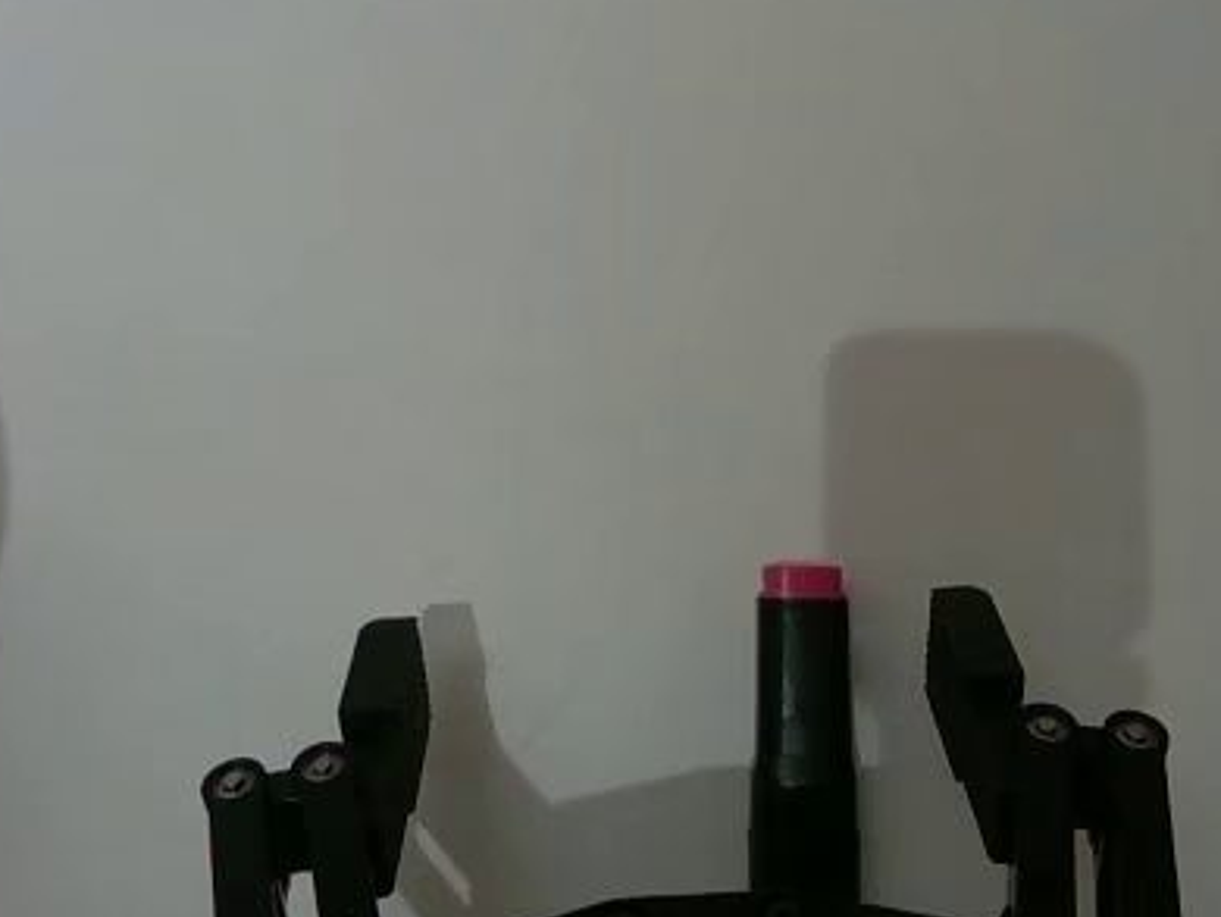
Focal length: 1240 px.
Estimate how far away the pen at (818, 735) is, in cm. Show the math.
Real size ≈ 1.5 cm
Edges: (756, 735), (853, 735)
Apparent size = 853 - 756 = 97 px
Depth = focal length · real size / apparent size = 1240 · 1.5 / 97 = 19.2 cm
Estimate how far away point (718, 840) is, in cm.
19.6
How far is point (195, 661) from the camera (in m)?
0.203
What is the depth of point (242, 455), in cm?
21.2
